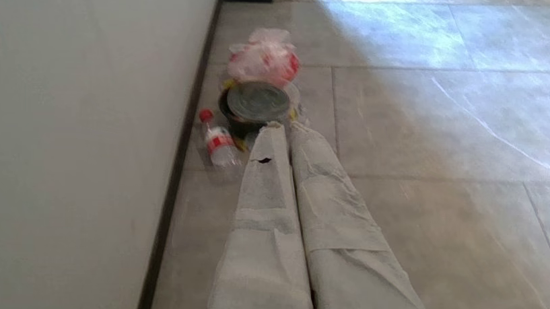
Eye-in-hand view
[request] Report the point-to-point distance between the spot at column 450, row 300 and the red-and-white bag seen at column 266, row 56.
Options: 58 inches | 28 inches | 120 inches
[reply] 28 inches
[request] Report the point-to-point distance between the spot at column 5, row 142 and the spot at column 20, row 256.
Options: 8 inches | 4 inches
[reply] 4 inches
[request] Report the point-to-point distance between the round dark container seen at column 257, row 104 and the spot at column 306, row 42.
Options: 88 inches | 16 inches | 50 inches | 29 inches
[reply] 16 inches
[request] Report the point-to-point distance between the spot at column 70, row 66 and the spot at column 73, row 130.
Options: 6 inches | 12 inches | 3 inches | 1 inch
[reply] 3 inches
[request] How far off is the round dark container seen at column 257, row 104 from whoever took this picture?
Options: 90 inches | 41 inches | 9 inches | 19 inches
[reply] 41 inches
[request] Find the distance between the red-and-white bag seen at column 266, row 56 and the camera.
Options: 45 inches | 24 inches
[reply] 45 inches
